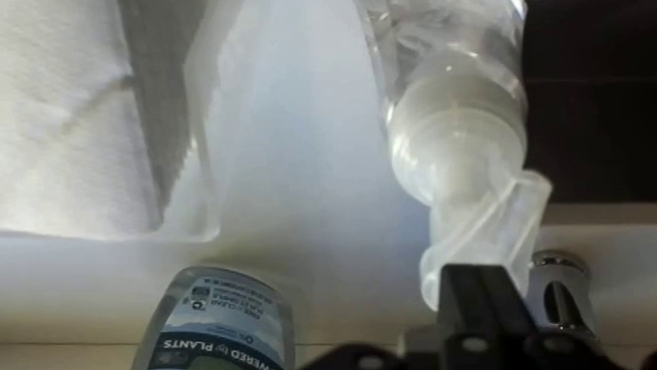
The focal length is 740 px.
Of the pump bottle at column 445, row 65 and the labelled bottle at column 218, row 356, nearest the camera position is the pump bottle.
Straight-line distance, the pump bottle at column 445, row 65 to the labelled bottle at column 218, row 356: 215 millimetres.
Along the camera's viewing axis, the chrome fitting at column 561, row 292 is 398 millimetres out.
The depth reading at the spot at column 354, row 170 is 386 millimetres.
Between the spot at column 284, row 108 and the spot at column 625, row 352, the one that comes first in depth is the spot at column 284, row 108.
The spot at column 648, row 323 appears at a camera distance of 445 millimetres.
